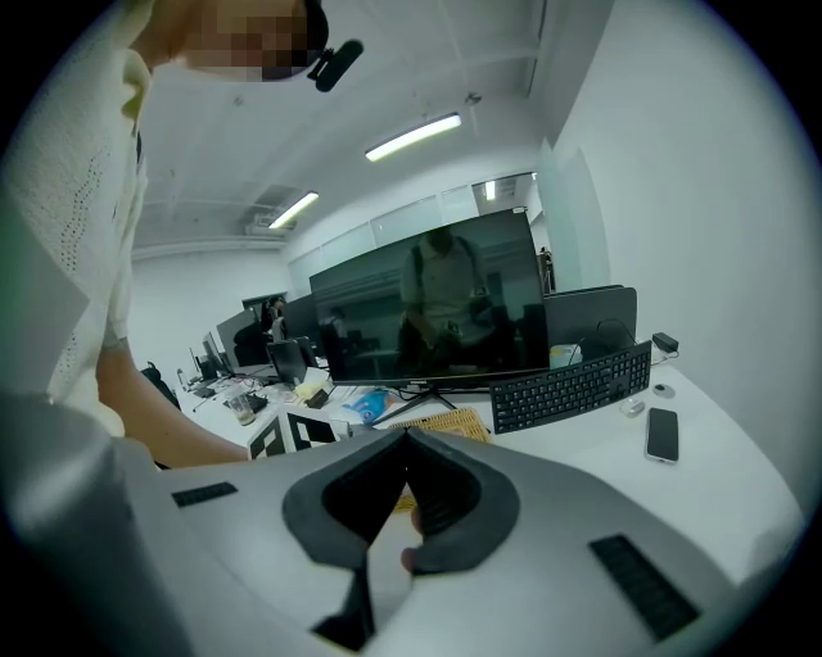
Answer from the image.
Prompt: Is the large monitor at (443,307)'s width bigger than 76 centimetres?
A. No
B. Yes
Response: A.

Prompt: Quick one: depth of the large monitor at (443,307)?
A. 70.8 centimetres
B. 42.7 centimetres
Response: B.

